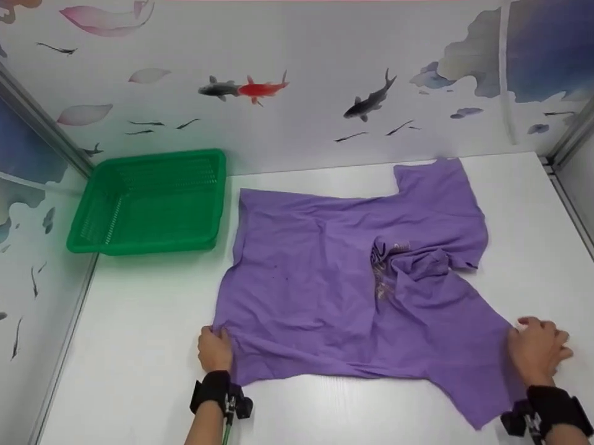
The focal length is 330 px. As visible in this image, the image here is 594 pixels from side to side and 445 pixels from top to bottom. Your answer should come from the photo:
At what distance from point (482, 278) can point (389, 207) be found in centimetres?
24.5

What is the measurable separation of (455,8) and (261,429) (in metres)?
0.811

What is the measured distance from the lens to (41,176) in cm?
72.7

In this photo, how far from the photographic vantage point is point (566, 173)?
0.853 metres

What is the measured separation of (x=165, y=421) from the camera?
61.2 cm

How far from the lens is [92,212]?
2.603ft

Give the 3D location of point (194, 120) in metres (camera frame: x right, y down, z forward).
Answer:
(-0.241, -0.238, 0.761)

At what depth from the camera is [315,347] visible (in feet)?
2.136

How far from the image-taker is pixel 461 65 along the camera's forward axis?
65.5 centimetres

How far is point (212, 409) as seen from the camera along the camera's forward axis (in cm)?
48.9

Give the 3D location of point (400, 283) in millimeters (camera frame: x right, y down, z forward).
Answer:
(207, 122, 663)

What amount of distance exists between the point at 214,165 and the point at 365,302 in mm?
494

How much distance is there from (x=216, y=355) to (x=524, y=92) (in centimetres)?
81.3

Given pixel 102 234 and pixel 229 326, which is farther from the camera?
pixel 102 234

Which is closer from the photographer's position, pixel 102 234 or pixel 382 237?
pixel 382 237

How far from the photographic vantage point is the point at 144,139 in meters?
0.802

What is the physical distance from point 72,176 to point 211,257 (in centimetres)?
40.7

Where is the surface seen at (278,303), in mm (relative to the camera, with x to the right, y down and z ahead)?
(-40, 173, 702)

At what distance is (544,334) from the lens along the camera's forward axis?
1.806ft

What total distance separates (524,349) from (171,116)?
81.8 centimetres
